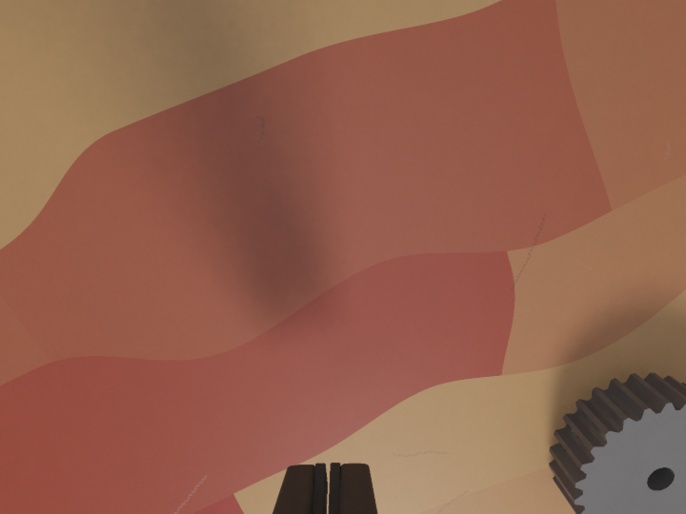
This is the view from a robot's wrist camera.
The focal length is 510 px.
Question: Where does the gear sit, left or right, with respect to the gripper?
Answer: right

Question: Do I correct left or right to get aligned with pixel (558, 320)?
Answer: right

Question: How much do I need to move up or down, in my own frame, to center the gripper on pixel (66, 82)?
Answer: up by 8.3 cm

Question: Tool tip moves 7 cm along its heading. Still short of pixel (66, 82) afterwards?
Answer: no

Question: Along the direction of approach, how far does the gear lie ahead of the tips?
Answer: 1.4 cm

Question: need to line up on pixel (239, 6), how much each way
Answer: left by 1.9 cm / up by 9.7 cm

Question: What forward distance along the gripper's pointing direction separates the fingertips from pixel (239, 6)?
Answer: 3.7 cm

